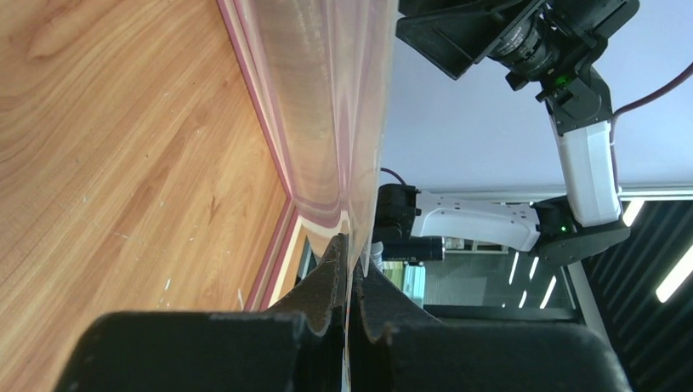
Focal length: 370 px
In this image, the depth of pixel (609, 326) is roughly 3.73 metres.
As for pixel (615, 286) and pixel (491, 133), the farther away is pixel (615, 286).
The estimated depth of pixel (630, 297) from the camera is 3.47 metres.
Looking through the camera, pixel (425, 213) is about 0.58 metres away.
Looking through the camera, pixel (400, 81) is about 0.77 metres away.
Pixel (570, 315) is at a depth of 4.16 metres.
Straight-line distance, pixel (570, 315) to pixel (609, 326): 0.46 metres.
